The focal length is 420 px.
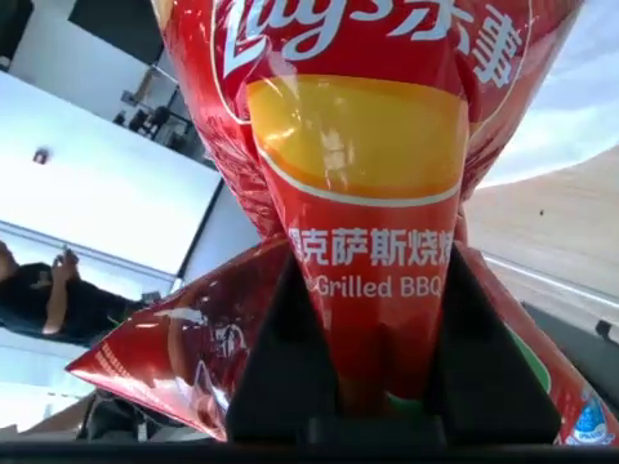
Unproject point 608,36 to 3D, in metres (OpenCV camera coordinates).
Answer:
(0.181, -0.118, 0.240)

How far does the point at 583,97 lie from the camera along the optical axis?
0.839 feet

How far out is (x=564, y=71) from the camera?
250 mm

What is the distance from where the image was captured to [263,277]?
104 mm

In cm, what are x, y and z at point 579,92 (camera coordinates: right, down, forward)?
(17.2, -8.9, 25.4)

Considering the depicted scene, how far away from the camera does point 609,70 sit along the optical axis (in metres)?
0.25

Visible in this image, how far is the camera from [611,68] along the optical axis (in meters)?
0.25

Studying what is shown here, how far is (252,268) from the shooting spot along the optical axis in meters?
0.11

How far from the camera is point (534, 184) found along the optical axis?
1.058 feet

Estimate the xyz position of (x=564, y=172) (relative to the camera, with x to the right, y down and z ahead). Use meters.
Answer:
(0.193, -0.046, 0.304)

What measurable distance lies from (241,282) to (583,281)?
0.856 feet

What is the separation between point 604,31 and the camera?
0.784 ft

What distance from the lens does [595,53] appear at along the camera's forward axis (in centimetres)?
24.3
